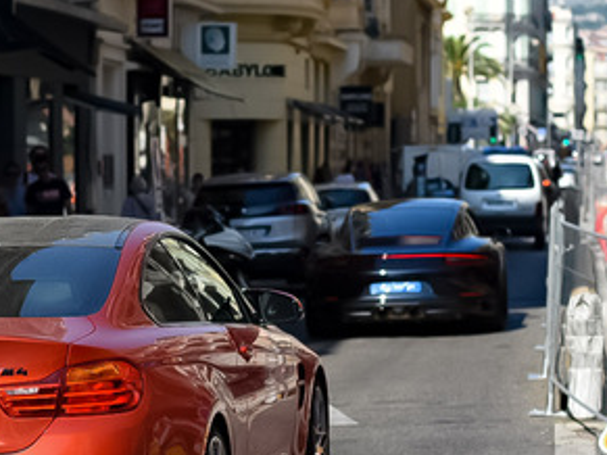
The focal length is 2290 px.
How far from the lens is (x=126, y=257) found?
27.0ft

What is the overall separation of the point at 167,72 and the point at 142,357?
32.8 meters

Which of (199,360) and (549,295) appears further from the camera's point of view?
(549,295)

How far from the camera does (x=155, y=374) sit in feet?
24.8

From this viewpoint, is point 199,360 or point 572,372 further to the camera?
point 572,372

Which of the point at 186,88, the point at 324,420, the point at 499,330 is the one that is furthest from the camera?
the point at 186,88

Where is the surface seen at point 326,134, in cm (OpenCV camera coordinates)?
(65, -264, 6539)

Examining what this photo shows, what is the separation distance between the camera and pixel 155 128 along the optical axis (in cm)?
4229

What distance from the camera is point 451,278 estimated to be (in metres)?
22.6

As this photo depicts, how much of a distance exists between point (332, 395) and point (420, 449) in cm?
352

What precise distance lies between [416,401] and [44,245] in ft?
26.8

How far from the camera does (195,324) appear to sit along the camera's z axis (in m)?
8.48

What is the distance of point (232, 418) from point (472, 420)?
664 centimetres

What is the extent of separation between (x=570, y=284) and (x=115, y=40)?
22.5m

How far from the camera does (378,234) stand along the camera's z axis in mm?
23036

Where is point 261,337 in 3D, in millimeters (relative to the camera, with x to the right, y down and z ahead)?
(-170, 447, 9353)

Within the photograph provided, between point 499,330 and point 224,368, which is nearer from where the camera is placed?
point 224,368

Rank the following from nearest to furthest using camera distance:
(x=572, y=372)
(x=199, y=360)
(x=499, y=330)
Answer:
(x=199, y=360)
(x=572, y=372)
(x=499, y=330)

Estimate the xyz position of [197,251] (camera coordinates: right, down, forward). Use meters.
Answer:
(-0.43, 0.10, 9.37)

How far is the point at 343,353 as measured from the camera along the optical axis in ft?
68.8

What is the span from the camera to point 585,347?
14170 mm

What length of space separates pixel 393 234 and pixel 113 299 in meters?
15.2

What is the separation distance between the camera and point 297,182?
102 feet
